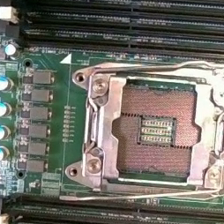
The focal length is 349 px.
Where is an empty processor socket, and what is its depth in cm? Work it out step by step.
Pixel: (154, 130)
Edges: (152, 191), (160, 66)
Span in the image = √((160 − 152)² + (191 − 66)²) = 125 px
Actual span ≈ 7.3 cm
Depth = focal length × actual span ÷ span in the image = 349 × 7.3 ÷ 125 = 20.4 cm
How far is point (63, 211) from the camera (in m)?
0.208
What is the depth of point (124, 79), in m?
0.195
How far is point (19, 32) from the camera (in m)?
0.188
